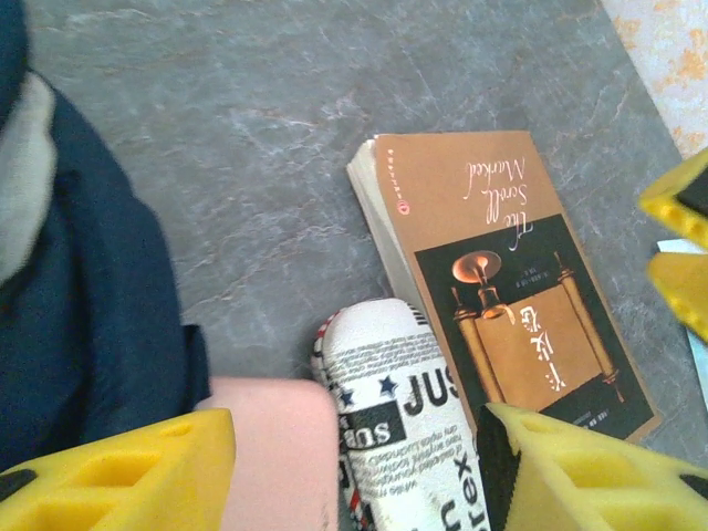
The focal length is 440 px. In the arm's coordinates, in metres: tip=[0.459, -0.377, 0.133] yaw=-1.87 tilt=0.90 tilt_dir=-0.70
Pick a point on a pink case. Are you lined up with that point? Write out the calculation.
Pink case: at (277, 443)
Spot straight below the gripper: (261, 428)
Gap right in the image: about 0.007 m
Gap up in the image: about -0.005 m
Image right, in the arm's axes = (cos(yaw), sin(yaw)) = (cos(-1.87), sin(-1.87)) = (-0.295, -0.956)
Image up, in the arm's axes = (-sin(yaw), cos(yaw)) = (0.956, -0.295)
Move = gap right * image right + gap up * image up = 0.007 * (-0.295, -0.956) + (-0.005) * (0.956, -0.295) = (-0.007, -0.005) m
New position = tip + move = (0.459, -0.377) + (-0.007, -0.005) = (0.452, -0.382) m
Length of the move = sqrt((-0.007)^2 + (-0.005)^2) = 0.009 m
Lined up (within 0.02 m)? 0.009 < 0.02, so yes
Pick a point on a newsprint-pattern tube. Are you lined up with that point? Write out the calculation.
Newsprint-pattern tube: at (398, 408)
Spot straight below the gripper: (261, 428)
Gap right in the image: about 0.056 m
Gap up in the image: about 0.008 m
Image right, in the arm's axes = (cos(yaw), sin(yaw)) = (cos(-1.87), sin(-1.87)) = (-0.295, -0.956)
Image up, in the arm's axes = (-sin(yaw), cos(yaw)) = (0.956, -0.295)
Move = gap right * image right + gap up * image up = 0.056 * (-0.295, -0.956) + 0.008 * (0.956, -0.295) = (-0.009, -0.056) m
New position = tip + move = (0.459, -0.377) + (-0.009, -0.056) = (0.450, -0.433) m
Length of the move = sqrt((-0.009)^2 + (-0.056)^2) = 0.057 m
Lined up (within 0.02 m)? 0.057 >= 0.02, so no
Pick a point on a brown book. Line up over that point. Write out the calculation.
Brown book: at (503, 293)
Spot straight below the gripper: (261, 428)
Gap right in the image: about 0.137 m
Gap up in the image: about 0.071 m
Image right, in the arm's axes = (cos(yaw), sin(yaw)) = (cos(-1.87), sin(-1.87)) = (-0.295, -0.956)
Image up, in the arm's axes = (-sin(yaw), cos(yaw)) = (0.956, -0.295)
Move = gap right * image right + gap up * image up = 0.137 * (-0.295, -0.956) + 0.071 * (0.956, -0.295) = (0.027, -0.152) m
New position = tip + move = (0.459, -0.377) + (0.027, -0.152) = (0.486, -0.529) m
Length of the move = sqrt(0.027^2 + (-0.152)^2) = 0.154 m
Lined up already (within 0.02 m)? 0.154 >= 0.02, so no
